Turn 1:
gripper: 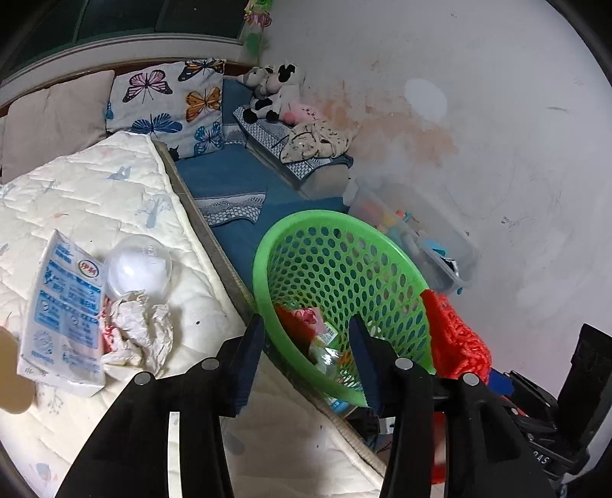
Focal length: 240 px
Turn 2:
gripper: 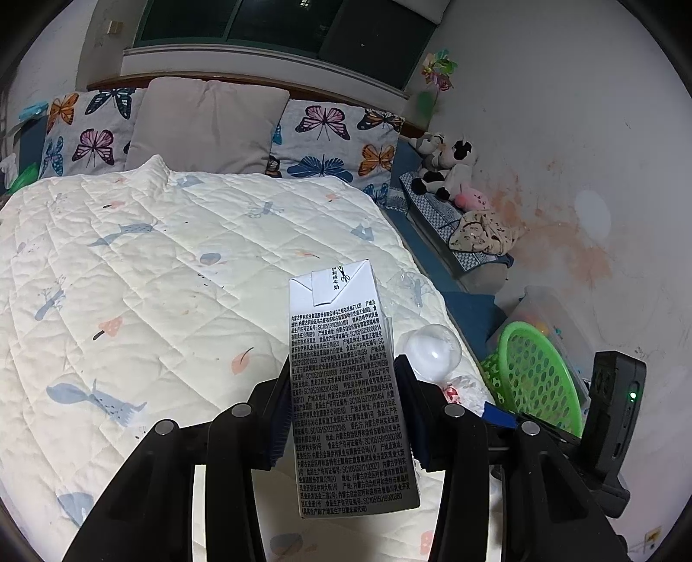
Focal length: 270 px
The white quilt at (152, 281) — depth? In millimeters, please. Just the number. 207
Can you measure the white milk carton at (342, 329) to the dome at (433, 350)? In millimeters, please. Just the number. 193
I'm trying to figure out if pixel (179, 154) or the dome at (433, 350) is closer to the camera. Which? dome at (433, 350)
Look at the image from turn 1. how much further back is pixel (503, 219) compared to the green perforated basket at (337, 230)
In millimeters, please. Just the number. 222
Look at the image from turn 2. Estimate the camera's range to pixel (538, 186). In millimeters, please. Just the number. 839
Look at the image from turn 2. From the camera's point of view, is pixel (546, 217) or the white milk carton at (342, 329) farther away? pixel (546, 217)
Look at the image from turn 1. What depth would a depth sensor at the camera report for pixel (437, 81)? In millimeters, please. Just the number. 567
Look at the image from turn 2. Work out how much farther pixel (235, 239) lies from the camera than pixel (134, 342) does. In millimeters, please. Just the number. 125
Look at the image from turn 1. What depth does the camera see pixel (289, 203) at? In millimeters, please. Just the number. 883
